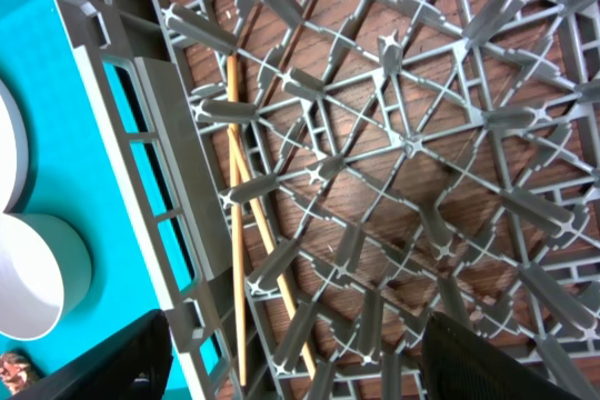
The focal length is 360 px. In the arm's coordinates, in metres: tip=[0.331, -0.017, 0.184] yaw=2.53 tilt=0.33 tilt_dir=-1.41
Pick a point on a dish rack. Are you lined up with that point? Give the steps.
Dish rack: pixel (420, 145)
Spot straight below the gripper: (354, 199)
Gap right in the picture ≈ 0.044 m
Gap up in the picture ≈ 0.042 m
Picture right, in the arm's axes = (cos(yaw), sin(yaw)) = (cos(2.53), sin(2.53)) = (-0.819, 0.574)
Picture up, in the arm's axes = (-sin(yaw), cos(yaw)) = (-0.574, -0.819)
Move = gap right * picture right + gap up * picture up = 0.044 * (-0.819, 0.574) + 0.042 * (-0.574, -0.819) = (-0.060, -0.009) m
Target = tip + move = (0.331, -0.017) + (-0.060, -0.009) = (0.271, -0.026) m
Distance to move = sqrt((-0.060)^2 + (-0.009)^2) = 0.061 m
Lined up (within 0.02 m)? 0.061 >= 0.02, so no
